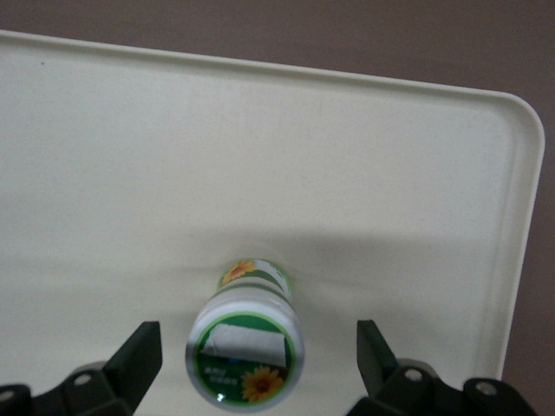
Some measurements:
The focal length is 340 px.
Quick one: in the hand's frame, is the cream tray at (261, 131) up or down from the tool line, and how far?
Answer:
Move the gripper 3.7 inches up.
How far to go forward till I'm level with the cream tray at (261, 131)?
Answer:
Around 3.1 inches to go.
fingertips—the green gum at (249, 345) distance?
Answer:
The gap is 0.5 inches.
